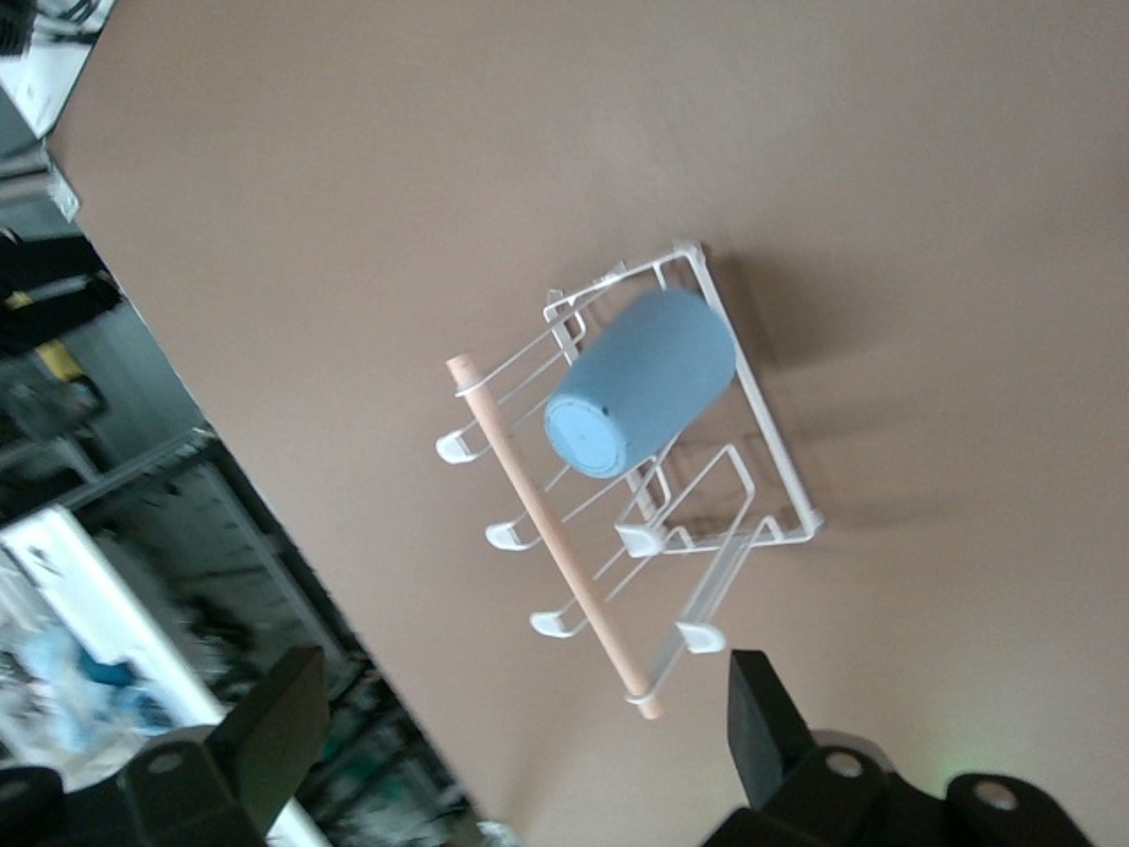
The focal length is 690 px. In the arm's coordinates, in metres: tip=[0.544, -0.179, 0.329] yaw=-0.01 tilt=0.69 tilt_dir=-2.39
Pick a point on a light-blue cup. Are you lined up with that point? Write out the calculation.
Light-blue cup: pixel (660, 362)
Going straight down, the gripper lands at: (837, 284)
Gap right in the image ≈ -0.063 m
Gap up in the image ≈ -0.019 m
Image right, in the arm's axes = (cos(yaw), sin(yaw)) = (cos(-0.01), sin(-0.01)) = (1.000, -0.010)
Image up, in the arm's axes = (-sin(yaw), cos(yaw)) = (0.010, 1.000)
Move = gap right · image right + gap up · image up = -0.063 · (1.000, -0.010) + (-0.019) · (0.010, 1.000) = (-0.063, -0.018) m
Goal = tip + move = (0.544, -0.179) + (-0.063, -0.018) = (0.481, -0.197) m
Distance to move = √((-0.063)² + (-0.018)²) = 0.066 m
Lined up (within 0.02 m)? 0.066 ≥ 0.02, so no
